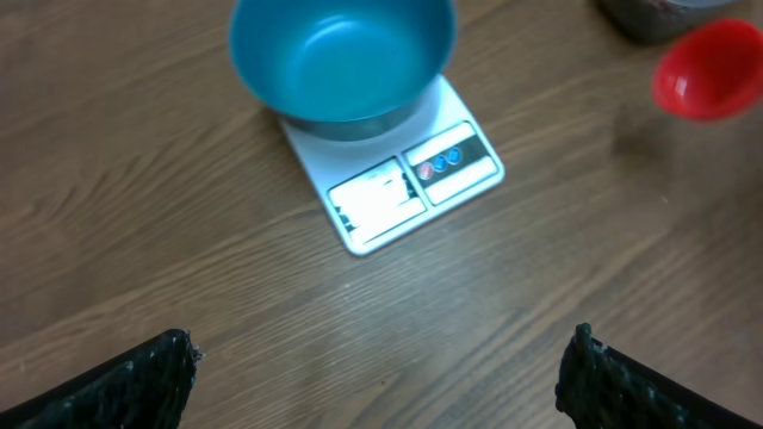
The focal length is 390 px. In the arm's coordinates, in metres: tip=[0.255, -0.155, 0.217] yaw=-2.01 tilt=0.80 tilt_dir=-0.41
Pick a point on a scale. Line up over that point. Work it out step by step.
Scale: at (396, 178)
Going straight down, the gripper lands at: (387, 353)
Error right in the picture: about 0.007 m
Error up in the picture: about 0.141 m
Picture right, in the arm's axes = (cos(yaw), sin(yaw)) = (cos(-2.01), sin(-2.01)) = (-0.425, -0.905)
Picture up, in the arm's axes = (-sin(yaw), cos(yaw)) = (0.905, -0.425)
Move = error right * picture right + error up * picture up = 0.007 * (-0.425, -0.905) + 0.141 * (0.905, -0.425) = (0.125, -0.066) m
New position = tip + move = (0.255, -0.155) + (0.125, -0.066) = (0.380, -0.221) m
Length of the move = sqrt(0.125^2 + (-0.066)^2) = 0.141 m
Already lined up (within 0.02 m)? 0.141 >= 0.02, so no
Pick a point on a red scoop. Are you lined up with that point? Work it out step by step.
Red scoop: at (708, 79)
Going straight down, the gripper lands at: (387, 353)
Error right in the picture: about 0.227 m
Error up in the picture: about 0.184 m
Picture right, in the arm's axes = (cos(yaw), sin(yaw)) = (cos(-2.01), sin(-2.01)) = (-0.425, -0.905)
Picture up, in the arm's axes = (-sin(yaw), cos(yaw)) = (0.905, -0.425)
Move = error right * picture right + error up * picture up = 0.227 * (-0.425, -0.905) + 0.184 * (0.905, -0.425) = (0.070, -0.284) m
New position = tip + move = (0.255, -0.155) + (0.070, -0.284) = (0.325, -0.439) m
Length of the move = sqrt(0.070^2 + (-0.284)^2) = 0.292 m
Lined up (within 0.02 m)? 0.292 >= 0.02, so no
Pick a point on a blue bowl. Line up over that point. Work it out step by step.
Blue bowl: at (340, 60)
Going straight down, the gripper lands at: (387, 353)
Error right in the picture: about -0.044 m
Error up in the picture: about 0.248 m
Picture right, in the arm's axes = (cos(yaw), sin(yaw)) = (cos(-2.01), sin(-2.01)) = (-0.425, -0.905)
Picture up, in the arm's axes = (-sin(yaw), cos(yaw)) = (0.905, -0.425)
Move = error right * picture right + error up * picture up = -0.044 * (-0.425, -0.905) + 0.248 * (0.905, -0.425) = (0.243, -0.066) m
New position = tip + move = (0.255, -0.155) + (0.243, -0.066) = (0.498, -0.221) m
Length of the move = sqrt(0.243^2 + (-0.066)^2) = 0.252 m
Already lined up (within 0.02 m)? 0.252 >= 0.02, so no
